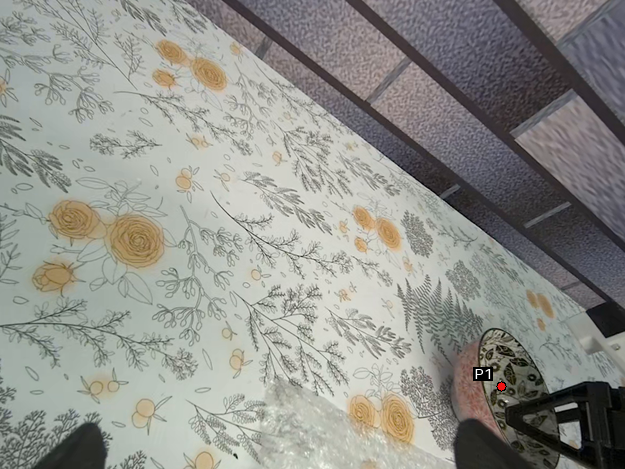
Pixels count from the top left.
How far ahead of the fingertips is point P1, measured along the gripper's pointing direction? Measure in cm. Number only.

20.9

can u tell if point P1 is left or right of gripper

right

